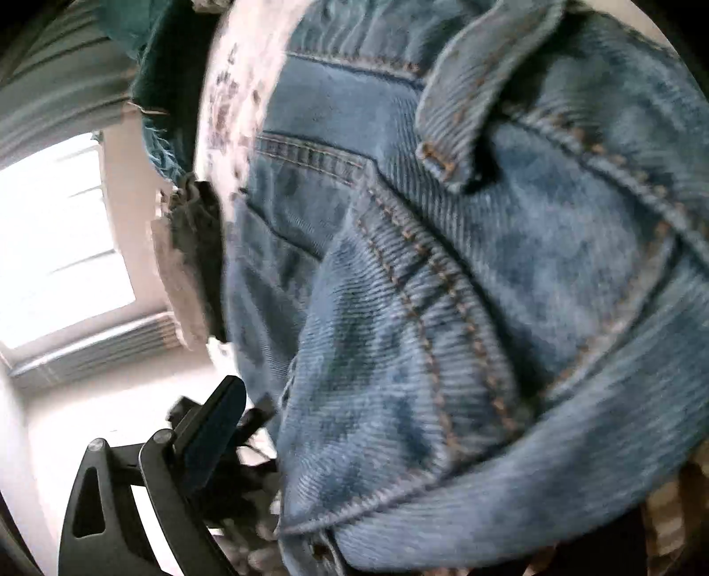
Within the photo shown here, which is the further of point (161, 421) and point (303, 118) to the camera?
point (161, 421)

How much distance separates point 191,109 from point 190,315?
0.493 m

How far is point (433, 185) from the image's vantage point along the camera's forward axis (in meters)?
0.083

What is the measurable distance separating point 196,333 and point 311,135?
0.562 meters

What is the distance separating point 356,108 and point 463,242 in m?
0.079

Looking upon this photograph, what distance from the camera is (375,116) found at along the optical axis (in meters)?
0.096

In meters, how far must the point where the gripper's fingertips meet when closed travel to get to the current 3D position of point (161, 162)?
1.007

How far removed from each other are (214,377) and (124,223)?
137.4 cm

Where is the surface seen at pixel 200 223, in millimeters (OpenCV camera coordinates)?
(-271, -135, 426)

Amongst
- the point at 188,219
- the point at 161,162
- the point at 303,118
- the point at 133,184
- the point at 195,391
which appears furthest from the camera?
the point at 195,391

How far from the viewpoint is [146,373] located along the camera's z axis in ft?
5.672

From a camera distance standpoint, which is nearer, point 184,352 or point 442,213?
point 442,213

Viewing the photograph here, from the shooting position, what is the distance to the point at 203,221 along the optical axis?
0.424 meters

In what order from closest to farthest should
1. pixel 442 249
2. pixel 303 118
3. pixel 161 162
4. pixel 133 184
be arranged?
pixel 442 249 < pixel 303 118 < pixel 161 162 < pixel 133 184

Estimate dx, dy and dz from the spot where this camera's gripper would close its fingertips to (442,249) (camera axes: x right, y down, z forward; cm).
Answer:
(2.7, -5.2, -4.8)

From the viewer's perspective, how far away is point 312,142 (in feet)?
0.415

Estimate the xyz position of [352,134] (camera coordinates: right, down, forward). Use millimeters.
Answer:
(1, -74, 108)

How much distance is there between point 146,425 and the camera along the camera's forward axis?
4.678ft

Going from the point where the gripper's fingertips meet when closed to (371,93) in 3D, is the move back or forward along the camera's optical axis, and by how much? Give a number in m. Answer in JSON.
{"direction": "back", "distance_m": 0.037}

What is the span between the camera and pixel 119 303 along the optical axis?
1562mm

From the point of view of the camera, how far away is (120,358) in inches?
63.35

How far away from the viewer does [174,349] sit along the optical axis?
6.537 ft

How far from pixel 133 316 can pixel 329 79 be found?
2377 mm

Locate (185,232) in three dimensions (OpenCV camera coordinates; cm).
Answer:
(-30.2, -12.0, 42.2)

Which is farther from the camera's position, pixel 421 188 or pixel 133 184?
pixel 133 184

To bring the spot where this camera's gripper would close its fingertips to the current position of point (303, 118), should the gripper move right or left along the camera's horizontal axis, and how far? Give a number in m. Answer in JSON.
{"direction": "left", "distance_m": 0.028}

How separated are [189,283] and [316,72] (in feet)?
1.569
